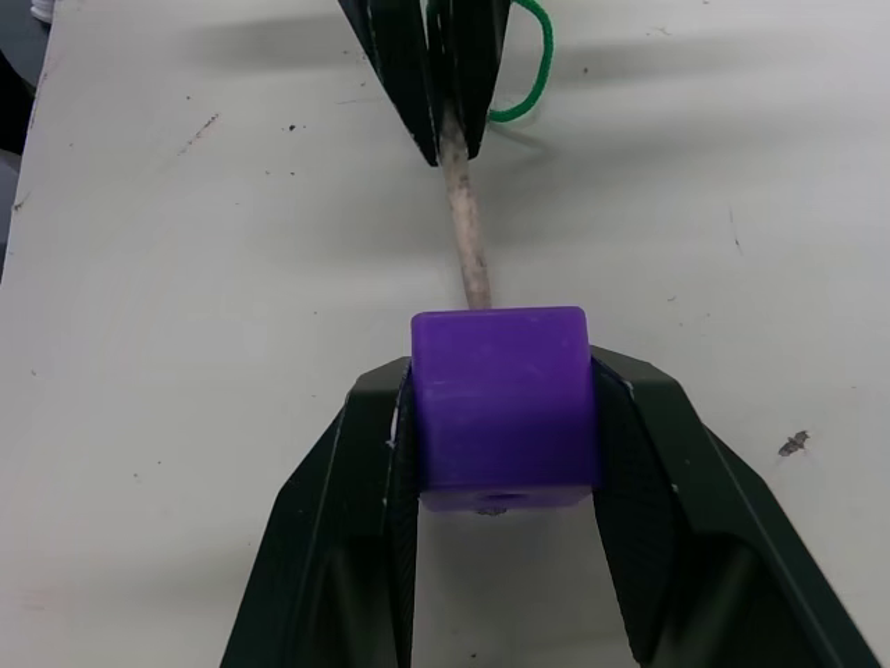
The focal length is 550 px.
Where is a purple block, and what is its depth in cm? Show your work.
Pixel: (502, 376)
Opposite edges: (417, 414), (592, 403)
Apparent size = sqrt((592 - 417)**2 + (414 - 403)**2) = 175 px
True size ~ 2.6 cm
Depth = focal length * true size / apparent size = 550 * 2.6 / 175 = 8.2 cm
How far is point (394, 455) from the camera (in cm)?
6.7
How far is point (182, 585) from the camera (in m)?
0.10
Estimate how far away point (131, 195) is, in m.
0.13
